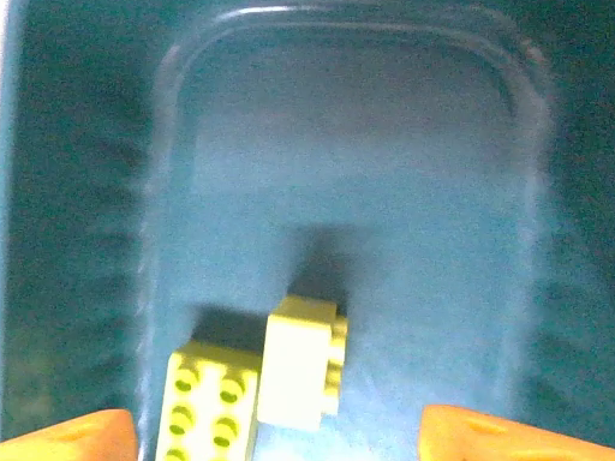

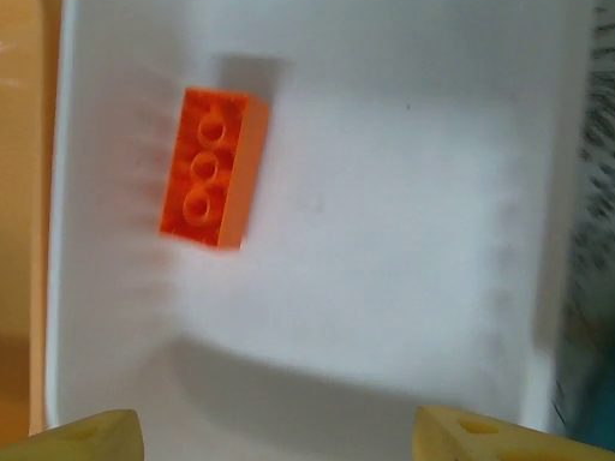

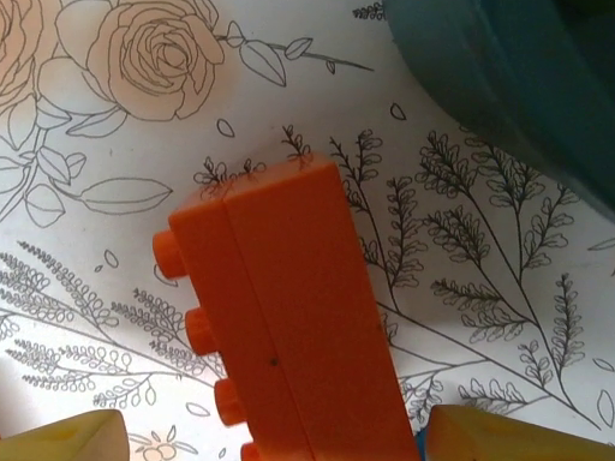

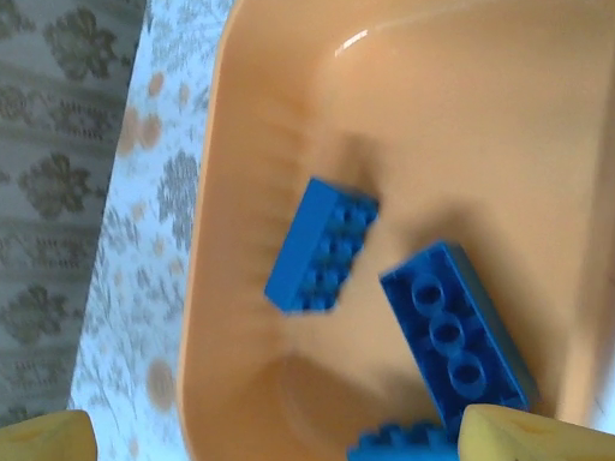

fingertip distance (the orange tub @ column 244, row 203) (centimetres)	15.3
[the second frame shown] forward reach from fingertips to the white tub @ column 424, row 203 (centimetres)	10.1
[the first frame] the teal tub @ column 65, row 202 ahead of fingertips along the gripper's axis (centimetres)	6.4
